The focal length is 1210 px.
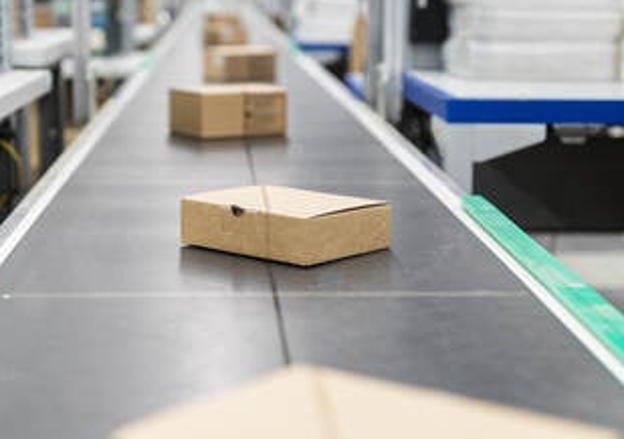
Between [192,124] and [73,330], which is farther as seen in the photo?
[192,124]

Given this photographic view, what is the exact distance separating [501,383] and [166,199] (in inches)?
37.1

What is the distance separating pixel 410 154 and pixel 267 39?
4.21 metres

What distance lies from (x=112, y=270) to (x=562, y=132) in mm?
2105

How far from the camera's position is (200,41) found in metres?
6.28

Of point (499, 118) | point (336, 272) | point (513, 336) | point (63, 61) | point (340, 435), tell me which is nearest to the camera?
point (340, 435)

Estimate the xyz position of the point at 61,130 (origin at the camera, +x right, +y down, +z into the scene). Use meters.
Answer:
(-0.74, -0.26, 3.58)

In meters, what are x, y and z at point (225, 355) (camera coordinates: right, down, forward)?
(-0.08, 0.12, 1.10)

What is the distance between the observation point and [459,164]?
2562 mm

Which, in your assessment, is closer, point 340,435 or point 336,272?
point 340,435

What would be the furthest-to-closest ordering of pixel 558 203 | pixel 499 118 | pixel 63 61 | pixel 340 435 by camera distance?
pixel 63 61, pixel 558 203, pixel 499 118, pixel 340 435

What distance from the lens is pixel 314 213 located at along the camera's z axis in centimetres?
142

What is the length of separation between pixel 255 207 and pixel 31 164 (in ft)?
7.32

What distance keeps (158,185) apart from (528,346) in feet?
3.27

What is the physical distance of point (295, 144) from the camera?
2491mm

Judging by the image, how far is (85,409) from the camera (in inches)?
37.8

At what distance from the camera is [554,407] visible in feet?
3.21

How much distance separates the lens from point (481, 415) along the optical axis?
2.23ft

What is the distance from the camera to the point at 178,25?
8.63 m

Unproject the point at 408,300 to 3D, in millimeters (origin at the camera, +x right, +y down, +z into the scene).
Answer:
(102, 85, 1289)

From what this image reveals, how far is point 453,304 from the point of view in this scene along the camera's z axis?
4.19 ft

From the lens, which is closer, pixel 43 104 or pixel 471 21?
pixel 471 21

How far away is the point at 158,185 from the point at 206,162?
255mm
